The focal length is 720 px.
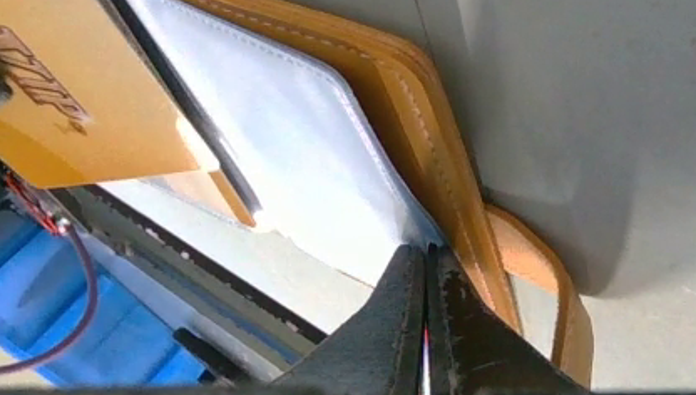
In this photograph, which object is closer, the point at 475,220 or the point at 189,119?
the point at 475,220

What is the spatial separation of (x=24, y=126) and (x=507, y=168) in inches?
4.74

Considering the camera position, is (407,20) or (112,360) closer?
(407,20)

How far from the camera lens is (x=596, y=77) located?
8.4 cm

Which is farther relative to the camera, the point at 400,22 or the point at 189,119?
the point at 189,119

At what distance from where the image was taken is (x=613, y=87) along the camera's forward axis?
0.084 m

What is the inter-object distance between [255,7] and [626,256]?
0.072 m

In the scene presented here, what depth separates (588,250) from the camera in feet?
0.383

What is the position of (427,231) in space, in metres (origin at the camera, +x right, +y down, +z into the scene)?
(0.015, 0.006, 0.133)

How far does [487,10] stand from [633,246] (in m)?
0.045

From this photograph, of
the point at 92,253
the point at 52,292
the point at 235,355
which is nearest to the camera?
the point at 235,355

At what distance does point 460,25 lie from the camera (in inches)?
3.70

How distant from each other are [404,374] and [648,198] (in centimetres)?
4.2

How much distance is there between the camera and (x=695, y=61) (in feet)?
0.237

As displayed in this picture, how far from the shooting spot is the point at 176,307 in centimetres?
58.8

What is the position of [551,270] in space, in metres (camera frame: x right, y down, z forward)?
(0.036, 0.013, 0.123)

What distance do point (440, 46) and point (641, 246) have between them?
0.043m

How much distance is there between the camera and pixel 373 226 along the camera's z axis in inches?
5.94

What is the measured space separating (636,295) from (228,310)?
32.7cm

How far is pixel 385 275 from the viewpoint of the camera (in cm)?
12.6

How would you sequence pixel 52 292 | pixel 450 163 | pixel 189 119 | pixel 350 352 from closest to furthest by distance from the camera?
pixel 350 352
pixel 450 163
pixel 189 119
pixel 52 292

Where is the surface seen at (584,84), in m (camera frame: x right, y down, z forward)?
(0.030, -0.014, 0.087)

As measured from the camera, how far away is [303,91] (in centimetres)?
12.2
